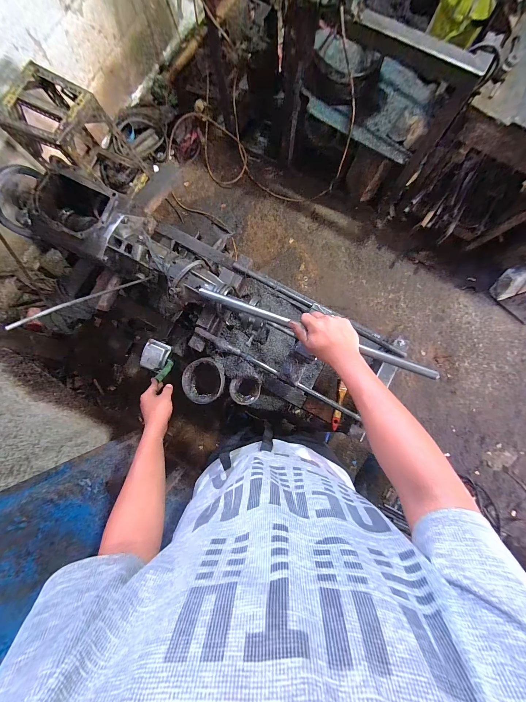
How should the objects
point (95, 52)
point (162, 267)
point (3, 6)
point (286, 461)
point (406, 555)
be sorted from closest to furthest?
point (406, 555)
point (286, 461)
point (162, 267)
point (3, 6)
point (95, 52)

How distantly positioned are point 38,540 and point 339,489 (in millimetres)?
749

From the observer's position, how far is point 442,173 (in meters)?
1.124

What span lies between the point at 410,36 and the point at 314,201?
0.693 m

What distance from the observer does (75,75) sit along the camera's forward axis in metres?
1.157

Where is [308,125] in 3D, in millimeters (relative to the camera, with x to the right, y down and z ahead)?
(225, -1123, 1269)

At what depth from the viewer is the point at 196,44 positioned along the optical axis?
1.495 metres

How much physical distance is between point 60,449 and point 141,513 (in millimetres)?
810

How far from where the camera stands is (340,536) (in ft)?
0.917

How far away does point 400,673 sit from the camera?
0.170 metres

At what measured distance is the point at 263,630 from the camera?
186 mm

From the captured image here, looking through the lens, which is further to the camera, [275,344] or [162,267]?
[275,344]

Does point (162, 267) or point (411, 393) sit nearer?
point (162, 267)

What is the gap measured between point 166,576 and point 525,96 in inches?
60.07

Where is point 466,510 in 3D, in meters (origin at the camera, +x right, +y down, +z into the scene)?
(0.226, 0.177, 0.282)

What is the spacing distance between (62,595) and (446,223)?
1.658m

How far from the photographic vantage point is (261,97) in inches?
53.53

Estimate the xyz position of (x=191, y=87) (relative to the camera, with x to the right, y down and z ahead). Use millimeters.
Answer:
(-440, -1628, 1572)

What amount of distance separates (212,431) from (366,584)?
125.5 cm

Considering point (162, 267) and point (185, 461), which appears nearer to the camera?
point (162, 267)

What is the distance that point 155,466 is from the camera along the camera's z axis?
0.470m

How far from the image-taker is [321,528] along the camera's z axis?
0.291m

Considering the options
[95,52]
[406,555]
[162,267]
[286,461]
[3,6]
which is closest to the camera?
[406,555]
